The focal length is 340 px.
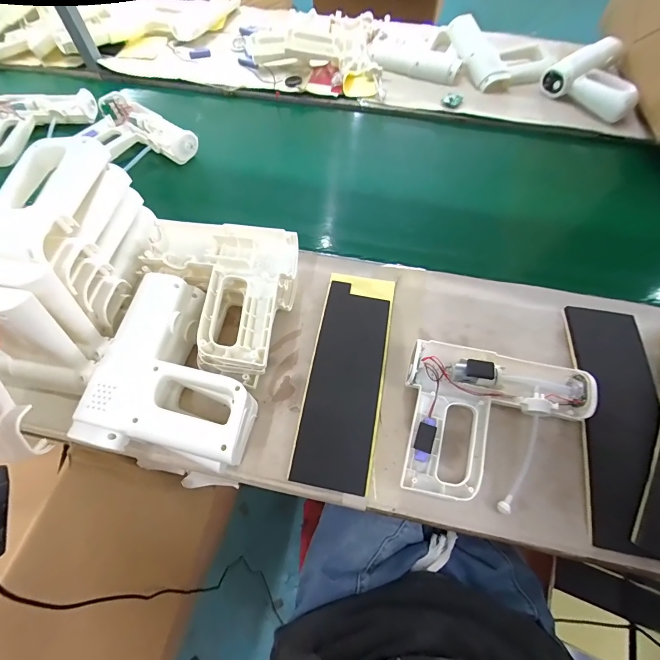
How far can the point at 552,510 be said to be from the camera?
15.23 inches

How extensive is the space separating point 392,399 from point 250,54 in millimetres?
836

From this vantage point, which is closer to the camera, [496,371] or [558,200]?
[496,371]

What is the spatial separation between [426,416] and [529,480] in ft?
0.458

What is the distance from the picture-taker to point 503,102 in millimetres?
709

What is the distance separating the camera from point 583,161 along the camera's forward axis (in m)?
0.715

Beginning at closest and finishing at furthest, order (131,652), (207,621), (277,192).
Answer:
(131,652) < (277,192) < (207,621)

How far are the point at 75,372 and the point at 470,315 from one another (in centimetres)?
51.7

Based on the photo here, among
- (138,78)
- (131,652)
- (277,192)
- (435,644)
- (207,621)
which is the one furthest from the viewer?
(207,621)

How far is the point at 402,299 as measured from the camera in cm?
50.1

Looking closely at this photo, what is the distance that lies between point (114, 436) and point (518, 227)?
40.40 inches

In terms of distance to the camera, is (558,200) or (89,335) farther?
(558,200)

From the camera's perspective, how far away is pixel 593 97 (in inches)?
26.29

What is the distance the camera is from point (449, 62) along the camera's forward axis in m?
0.736

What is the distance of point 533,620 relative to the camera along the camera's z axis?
16.07 inches

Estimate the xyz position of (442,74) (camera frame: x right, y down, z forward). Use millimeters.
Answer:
(243, -554, 728)

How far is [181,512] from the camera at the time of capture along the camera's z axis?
1.582 ft

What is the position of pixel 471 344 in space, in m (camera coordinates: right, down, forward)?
(0.199, 0.020, 0.472)

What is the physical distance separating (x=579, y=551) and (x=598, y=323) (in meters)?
0.291

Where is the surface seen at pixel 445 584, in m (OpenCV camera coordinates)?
(0.144, 0.318, 0.420)

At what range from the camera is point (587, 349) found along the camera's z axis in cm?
44.6

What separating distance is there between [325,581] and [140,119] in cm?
85.5

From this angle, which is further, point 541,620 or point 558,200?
point 558,200
